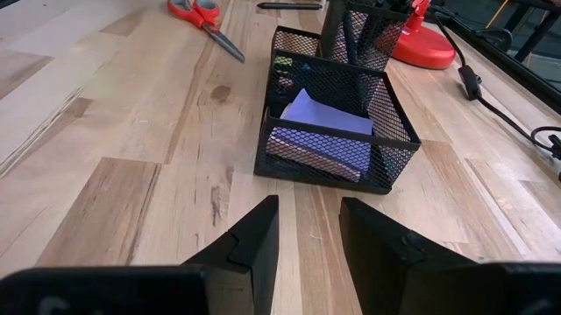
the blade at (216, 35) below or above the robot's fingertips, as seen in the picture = Above
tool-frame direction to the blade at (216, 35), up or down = Up
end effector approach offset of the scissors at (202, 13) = 0.33 m
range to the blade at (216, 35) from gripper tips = 0.33 m
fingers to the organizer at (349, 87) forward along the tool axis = 0.18 m
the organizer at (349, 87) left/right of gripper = Right
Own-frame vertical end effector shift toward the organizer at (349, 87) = Up
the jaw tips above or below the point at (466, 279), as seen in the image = Above
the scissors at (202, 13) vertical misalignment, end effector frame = Up: 0.10 m
